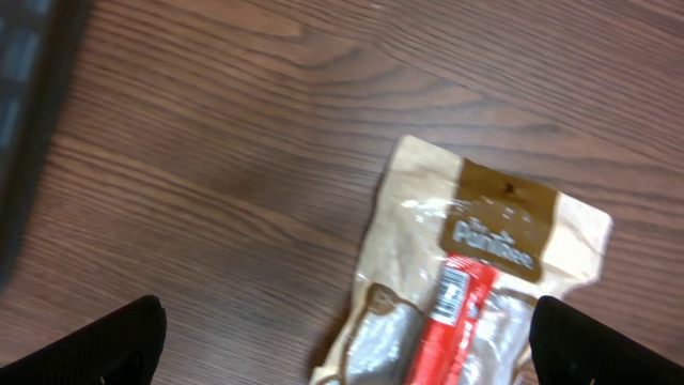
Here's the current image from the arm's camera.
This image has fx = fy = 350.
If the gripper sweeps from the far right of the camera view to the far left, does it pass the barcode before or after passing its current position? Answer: Before
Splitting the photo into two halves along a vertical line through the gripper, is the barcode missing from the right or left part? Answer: Left
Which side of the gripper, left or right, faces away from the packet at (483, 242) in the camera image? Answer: Left
